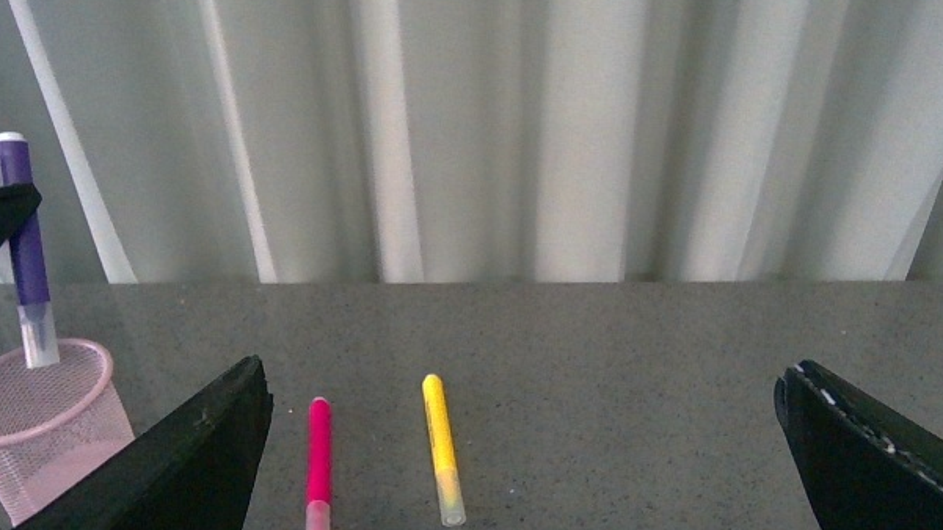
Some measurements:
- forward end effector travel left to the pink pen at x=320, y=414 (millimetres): 268
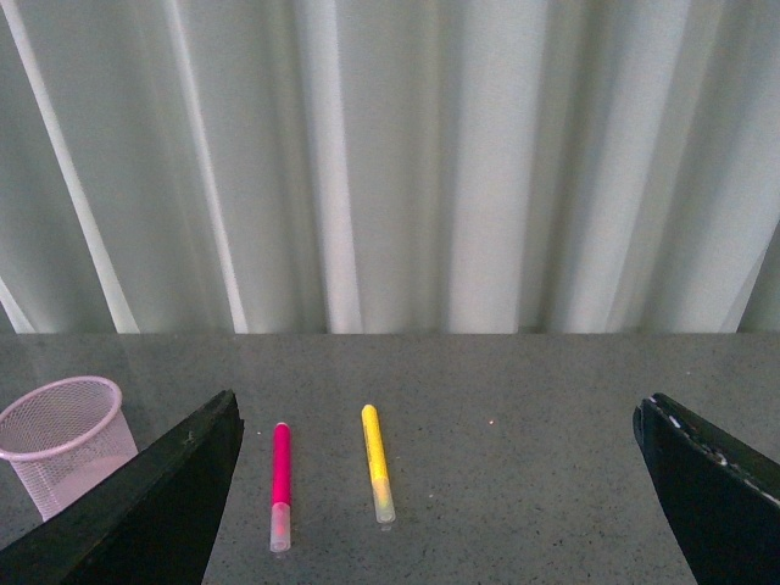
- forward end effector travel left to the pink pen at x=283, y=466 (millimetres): 230
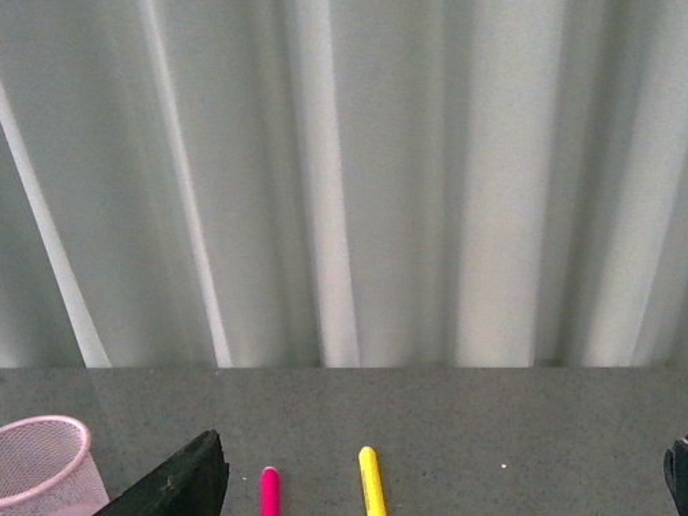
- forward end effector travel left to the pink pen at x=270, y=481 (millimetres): 269
